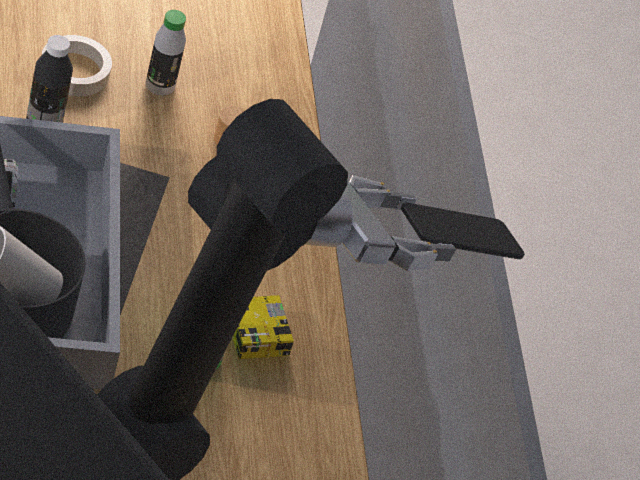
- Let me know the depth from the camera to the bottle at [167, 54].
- about 3.77 meters
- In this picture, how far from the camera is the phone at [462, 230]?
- about 3.28 meters
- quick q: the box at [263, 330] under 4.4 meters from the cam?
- yes
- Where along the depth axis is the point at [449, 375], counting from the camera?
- about 3.55 meters
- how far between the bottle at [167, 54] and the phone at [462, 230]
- about 0.68 meters
